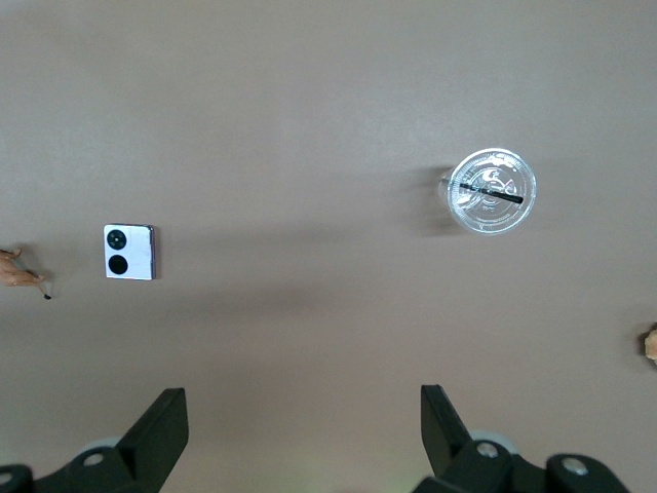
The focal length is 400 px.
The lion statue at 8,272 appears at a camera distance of 24.2 inches.
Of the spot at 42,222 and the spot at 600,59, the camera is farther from the spot at 42,222.
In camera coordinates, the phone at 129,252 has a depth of 24.2 inches.
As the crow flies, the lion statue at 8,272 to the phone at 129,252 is 7.6 inches.
